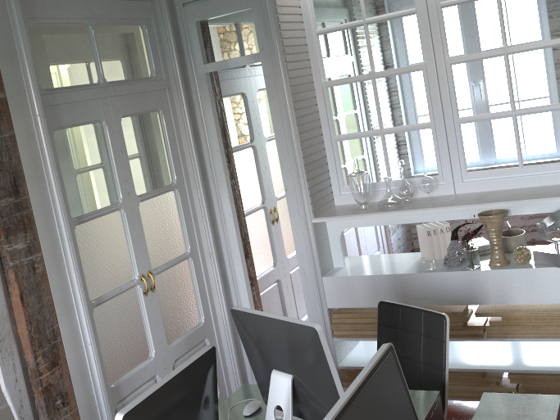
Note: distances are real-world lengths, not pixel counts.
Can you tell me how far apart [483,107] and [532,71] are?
1.02 ft

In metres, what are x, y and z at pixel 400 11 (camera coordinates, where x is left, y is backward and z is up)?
(-0.67, -4.02, 1.11)

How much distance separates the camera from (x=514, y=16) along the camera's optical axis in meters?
3.78

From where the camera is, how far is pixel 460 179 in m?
4.07

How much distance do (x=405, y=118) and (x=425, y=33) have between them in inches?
19.2

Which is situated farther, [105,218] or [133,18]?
[133,18]

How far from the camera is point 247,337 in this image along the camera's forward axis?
2.63 metres

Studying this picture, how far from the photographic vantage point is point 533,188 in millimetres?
3865

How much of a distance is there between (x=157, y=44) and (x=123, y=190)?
93cm

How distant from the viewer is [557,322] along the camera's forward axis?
3701 millimetres

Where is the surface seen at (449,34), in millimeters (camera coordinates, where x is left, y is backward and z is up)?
(-921, -3943, 953)

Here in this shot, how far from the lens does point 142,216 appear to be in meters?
3.89

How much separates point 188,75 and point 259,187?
3.62 ft

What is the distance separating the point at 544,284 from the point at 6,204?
2587mm

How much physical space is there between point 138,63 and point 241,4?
0.66 m

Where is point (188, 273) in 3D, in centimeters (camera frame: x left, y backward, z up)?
(53, -424, -37)

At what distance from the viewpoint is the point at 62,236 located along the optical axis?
326cm

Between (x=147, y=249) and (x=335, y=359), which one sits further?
(x=335, y=359)

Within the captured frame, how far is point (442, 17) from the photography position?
3933 mm

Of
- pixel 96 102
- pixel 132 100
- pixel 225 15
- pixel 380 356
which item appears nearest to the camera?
pixel 380 356

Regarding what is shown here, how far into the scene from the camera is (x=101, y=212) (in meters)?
3.58

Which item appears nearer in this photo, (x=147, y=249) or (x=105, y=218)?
(x=105, y=218)

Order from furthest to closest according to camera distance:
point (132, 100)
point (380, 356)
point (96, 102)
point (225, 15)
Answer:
point (225, 15) > point (132, 100) > point (96, 102) > point (380, 356)
